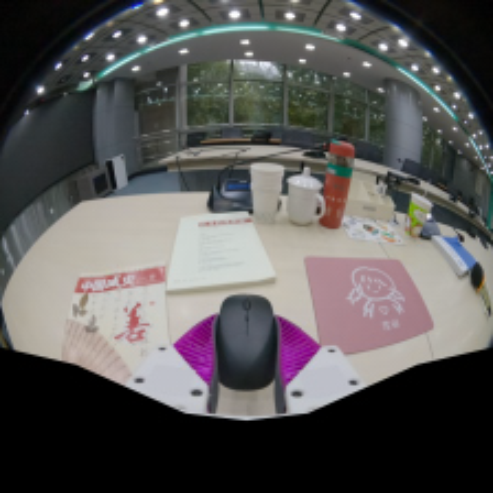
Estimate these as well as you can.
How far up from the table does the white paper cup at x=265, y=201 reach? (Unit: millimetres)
~93 mm
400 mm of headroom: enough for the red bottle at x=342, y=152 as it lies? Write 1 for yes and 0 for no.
1
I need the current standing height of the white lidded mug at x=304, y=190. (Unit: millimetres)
~117 mm
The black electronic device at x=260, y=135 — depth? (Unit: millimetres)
~2359 mm
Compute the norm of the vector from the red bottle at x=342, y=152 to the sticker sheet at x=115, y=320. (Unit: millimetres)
~555 mm
